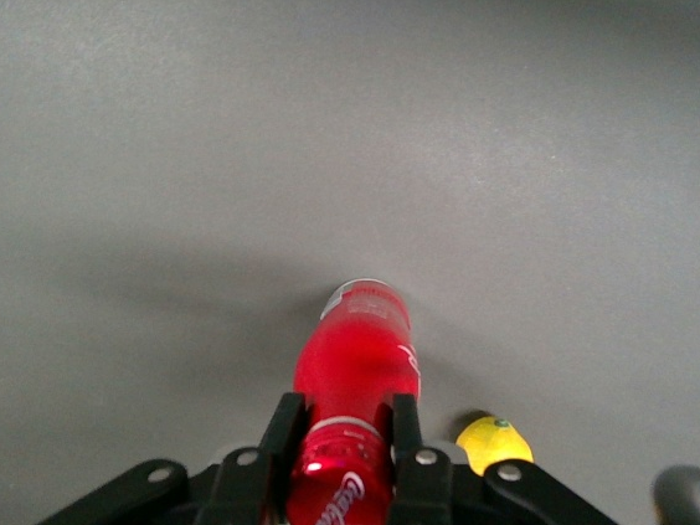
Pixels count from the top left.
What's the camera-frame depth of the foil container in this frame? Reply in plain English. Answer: This photo doesn't show any foil container.
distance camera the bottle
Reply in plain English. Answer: Approximately 15.3 centimetres.
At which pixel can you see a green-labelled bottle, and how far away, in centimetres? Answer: I don't see any green-labelled bottle in this image.
